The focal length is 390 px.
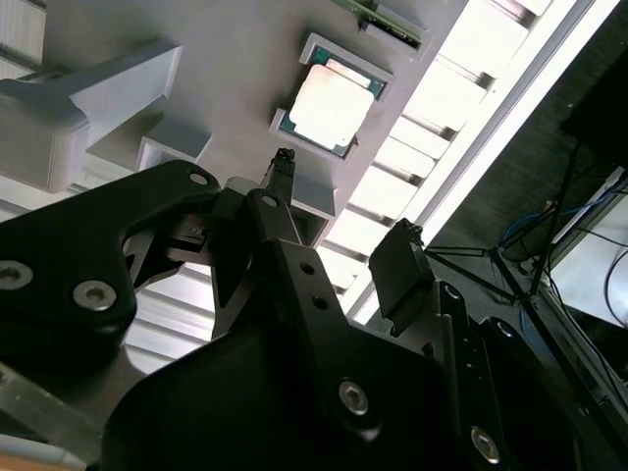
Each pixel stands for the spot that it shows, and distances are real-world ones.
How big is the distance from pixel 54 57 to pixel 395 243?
0.24 metres

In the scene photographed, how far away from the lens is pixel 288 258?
8.7cm

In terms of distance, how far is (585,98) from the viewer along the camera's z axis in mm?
1064

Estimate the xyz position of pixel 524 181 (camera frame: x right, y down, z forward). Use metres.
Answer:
(0.668, -0.166, 1.218)

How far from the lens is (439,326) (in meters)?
0.10

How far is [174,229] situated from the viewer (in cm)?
10.1

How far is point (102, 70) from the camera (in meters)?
0.16

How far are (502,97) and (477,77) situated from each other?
23mm

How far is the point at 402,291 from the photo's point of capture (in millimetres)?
129

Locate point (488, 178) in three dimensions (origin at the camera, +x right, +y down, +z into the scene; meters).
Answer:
(0.551, -0.174, 1.215)

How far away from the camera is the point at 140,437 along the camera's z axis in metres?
0.05

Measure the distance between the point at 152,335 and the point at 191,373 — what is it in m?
0.36

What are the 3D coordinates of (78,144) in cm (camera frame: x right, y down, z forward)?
(-7.9, -3.0, 13.0)

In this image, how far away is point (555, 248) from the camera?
120.5 cm

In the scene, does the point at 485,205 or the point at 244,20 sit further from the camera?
the point at 485,205

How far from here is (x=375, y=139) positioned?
0.27 meters

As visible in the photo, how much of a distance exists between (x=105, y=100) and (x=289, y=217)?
0.11m

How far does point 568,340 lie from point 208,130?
1.18 m

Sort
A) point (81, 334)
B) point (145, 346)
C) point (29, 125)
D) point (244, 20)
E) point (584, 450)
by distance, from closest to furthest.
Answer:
point (81, 334) → point (584, 450) → point (29, 125) → point (244, 20) → point (145, 346)

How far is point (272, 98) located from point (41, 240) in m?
0.20

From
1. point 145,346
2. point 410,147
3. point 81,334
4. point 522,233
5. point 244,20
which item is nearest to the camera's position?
point 81,334

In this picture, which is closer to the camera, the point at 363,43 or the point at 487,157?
the point at 363,43

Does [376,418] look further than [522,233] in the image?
No
